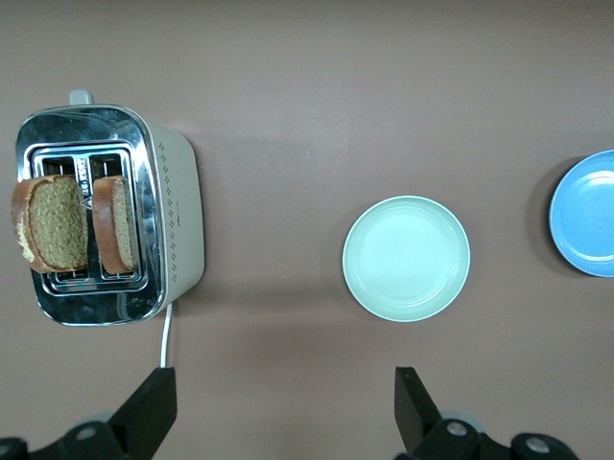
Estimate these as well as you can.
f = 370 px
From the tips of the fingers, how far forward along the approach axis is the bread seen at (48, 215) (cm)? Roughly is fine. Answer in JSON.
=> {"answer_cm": 23}
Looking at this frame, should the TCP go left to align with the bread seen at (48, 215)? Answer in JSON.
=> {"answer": true}
